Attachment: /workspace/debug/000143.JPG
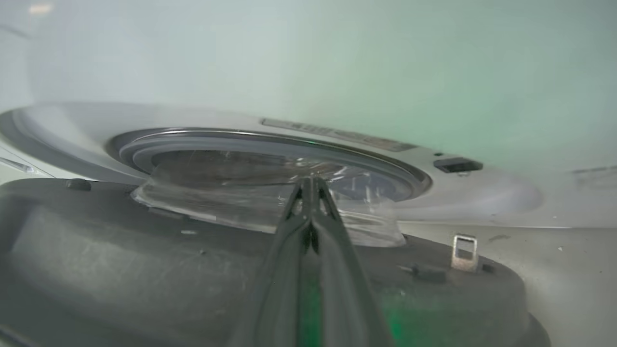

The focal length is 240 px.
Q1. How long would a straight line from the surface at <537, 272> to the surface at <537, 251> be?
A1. 41 mm

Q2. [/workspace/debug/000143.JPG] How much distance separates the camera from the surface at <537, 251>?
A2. 448 mm

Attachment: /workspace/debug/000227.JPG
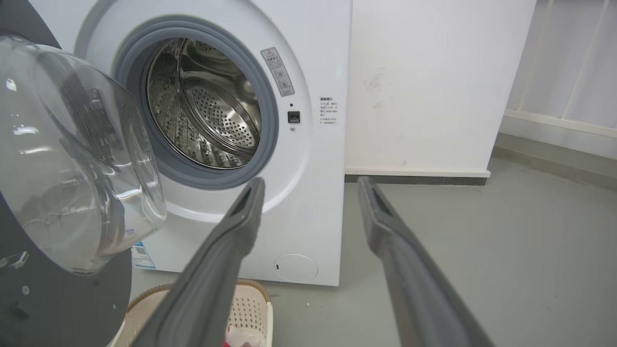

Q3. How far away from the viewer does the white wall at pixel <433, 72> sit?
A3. 886 mm

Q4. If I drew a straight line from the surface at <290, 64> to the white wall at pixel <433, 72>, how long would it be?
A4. 729 mm

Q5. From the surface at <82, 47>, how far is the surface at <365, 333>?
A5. 838 mm

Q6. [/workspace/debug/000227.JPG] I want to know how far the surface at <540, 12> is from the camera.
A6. 1007 mm

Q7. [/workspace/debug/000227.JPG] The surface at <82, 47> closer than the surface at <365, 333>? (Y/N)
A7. Y

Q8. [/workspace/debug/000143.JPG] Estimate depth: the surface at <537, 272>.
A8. 442 mm

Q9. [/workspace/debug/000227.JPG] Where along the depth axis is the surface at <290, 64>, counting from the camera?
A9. 401 mm

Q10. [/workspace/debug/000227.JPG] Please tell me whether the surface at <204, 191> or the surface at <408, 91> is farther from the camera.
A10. the surface at <408, 91>

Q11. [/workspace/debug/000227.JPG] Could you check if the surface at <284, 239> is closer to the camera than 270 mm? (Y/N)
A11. N

